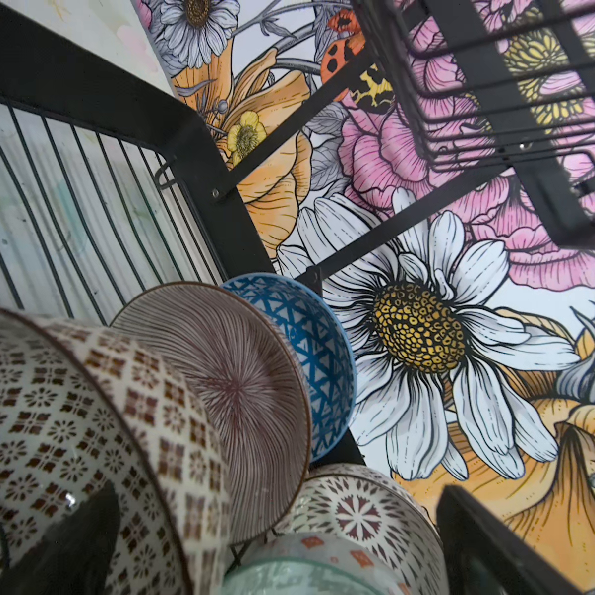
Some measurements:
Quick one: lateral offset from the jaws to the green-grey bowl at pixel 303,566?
Right by 0.011 m.
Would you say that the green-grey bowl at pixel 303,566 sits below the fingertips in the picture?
Yes.
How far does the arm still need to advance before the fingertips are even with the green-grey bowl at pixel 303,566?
0.020 m.
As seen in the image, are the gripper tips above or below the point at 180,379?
Below.
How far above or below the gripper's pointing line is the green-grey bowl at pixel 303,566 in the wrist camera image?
Down by 0.065 m.
